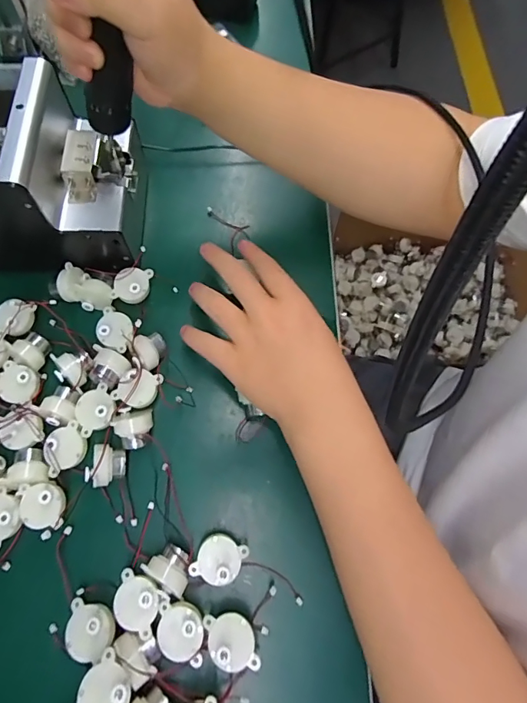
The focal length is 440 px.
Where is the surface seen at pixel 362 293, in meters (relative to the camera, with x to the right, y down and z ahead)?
(0.215, -0.134, 0.992)

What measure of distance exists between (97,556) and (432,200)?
0.40 meters

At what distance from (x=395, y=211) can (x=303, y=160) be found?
0.09 metres

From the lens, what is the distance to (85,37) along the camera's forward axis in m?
0.23

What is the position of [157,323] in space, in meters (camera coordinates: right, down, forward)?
(-0.100, -0.028, 0.405)

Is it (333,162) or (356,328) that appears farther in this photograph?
(356,328)

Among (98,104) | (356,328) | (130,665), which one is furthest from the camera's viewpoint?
(356,328)

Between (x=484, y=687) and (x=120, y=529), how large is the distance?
0.26m

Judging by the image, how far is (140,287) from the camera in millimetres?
393

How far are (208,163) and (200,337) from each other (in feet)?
0.71

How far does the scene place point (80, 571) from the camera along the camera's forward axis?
357 millimetres

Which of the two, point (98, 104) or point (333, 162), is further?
point (333, 162)

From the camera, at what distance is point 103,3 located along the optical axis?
204 mm

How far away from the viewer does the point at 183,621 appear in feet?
1.10

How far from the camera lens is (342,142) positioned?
33.9 cm

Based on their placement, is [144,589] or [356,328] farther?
[356,328]

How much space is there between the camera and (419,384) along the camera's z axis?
559 mm

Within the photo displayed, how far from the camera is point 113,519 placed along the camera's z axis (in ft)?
1.21

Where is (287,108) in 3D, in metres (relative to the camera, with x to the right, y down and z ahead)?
(0.018, -0.183, 0.312)

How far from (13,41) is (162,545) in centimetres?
57.1

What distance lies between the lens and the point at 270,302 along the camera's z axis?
14.19 inches

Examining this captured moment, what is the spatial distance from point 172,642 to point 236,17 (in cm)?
64.8

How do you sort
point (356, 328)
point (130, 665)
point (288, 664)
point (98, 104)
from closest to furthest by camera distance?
point (98, 104), point (130, 665), point (288, 664), point (356, 328)
